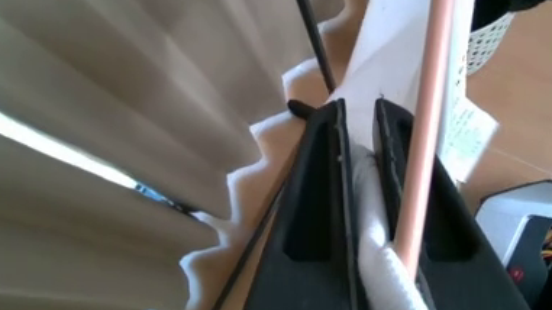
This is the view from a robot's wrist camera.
- depth of the surface at (x=61, y=300)
Answer in mm.
- 954 millimetres.
- Which of these two is further from the camera: the surface at (x=497, y=170), the surface at (x=55, y=190)?
- The surface at (x=497, y=170).
- What distance is there between the surface at (x=13, y=141) and the surface at (x=497, y=170) in mm?
- 1170 millimetres.
- Camera distance of the surface at (x=170, y=309) in mm?
- 1328 millimetres.
- What's the distance from my viewpoint to the surface at (x=255, y=187) in mm?
- 1502 millimetres.
